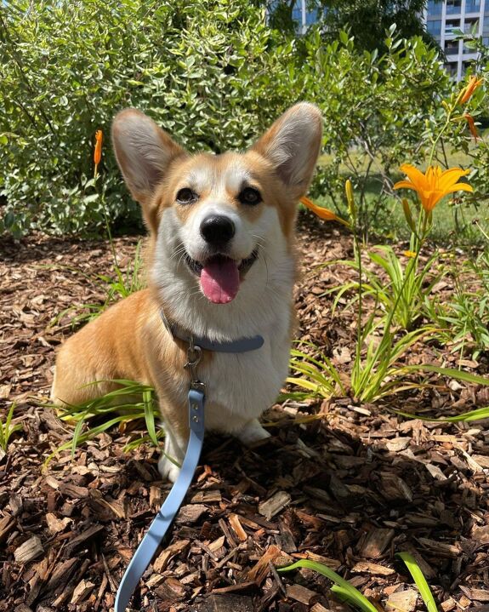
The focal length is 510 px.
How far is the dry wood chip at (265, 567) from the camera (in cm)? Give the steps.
Edges: (278, 546), (251, 582)
Physical size ≈ 4.3 cm
Size in pixels = sqrt((278 - 251)^2 + (582 - 546)^2) = 45 px
Distance from the camera = focal length * physical size / size in pixels = 510 * 4.3 / 45 = 48.7 cm
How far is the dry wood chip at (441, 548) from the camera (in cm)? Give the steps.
Edges: (417, 541), (460, 552)
Physical size ≈ 4.5 cm
Size in pixels = sqrt((460 - 417)^2 + (552 - 541)^2) = 44 px
Distance from the camera = focal length * physical size / size in pixels = 510 * 4.5 / 44 = 52.2 cm
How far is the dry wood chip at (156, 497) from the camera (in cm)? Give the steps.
Edges: (155, 485), (155, 512)
Physical size ≈ 3.0 cm
Size in pixels = 512 - 485 = 27 px
Distance from the camera = focal length * physical size / size in pixels = 510 * 3.0 / 27 = 56.7 cm
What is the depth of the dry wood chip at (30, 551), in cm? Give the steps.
Edges: (14, 560), (41, 542)
Physical size ≈ 3.2 cm
Size in pixels = sqrt((41 - 14)^2 + (560 - 542)^2) = 32 px
Distance from the camera = focal length * physical size / size in pixels = 510 * 3.2 / 32 = 51.0 cm
